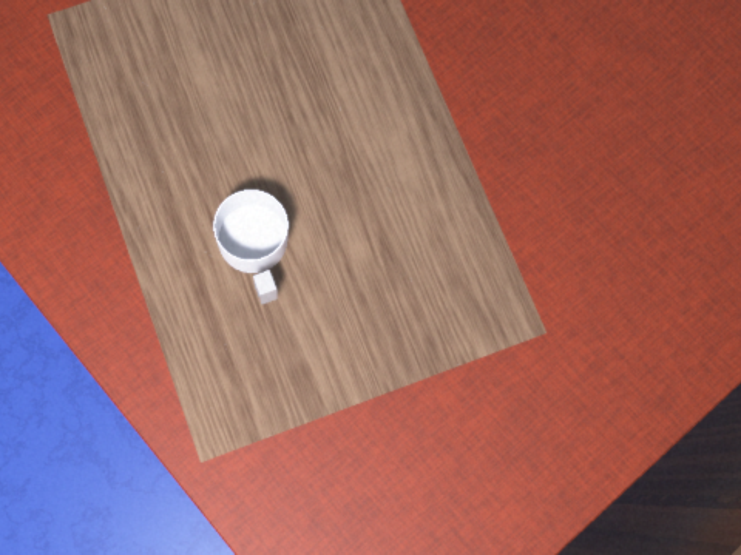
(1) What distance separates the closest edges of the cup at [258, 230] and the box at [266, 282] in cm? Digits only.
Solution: 1.2
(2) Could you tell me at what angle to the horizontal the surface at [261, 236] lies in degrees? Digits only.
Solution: 0
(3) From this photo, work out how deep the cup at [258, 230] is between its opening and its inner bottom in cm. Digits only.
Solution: 4.8
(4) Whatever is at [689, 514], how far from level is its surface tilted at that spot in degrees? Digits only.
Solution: 90
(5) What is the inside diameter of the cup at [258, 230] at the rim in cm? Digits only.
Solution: 7.2
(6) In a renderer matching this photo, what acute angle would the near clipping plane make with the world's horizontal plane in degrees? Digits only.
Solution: 14
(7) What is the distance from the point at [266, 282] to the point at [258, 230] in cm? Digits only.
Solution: 8.2
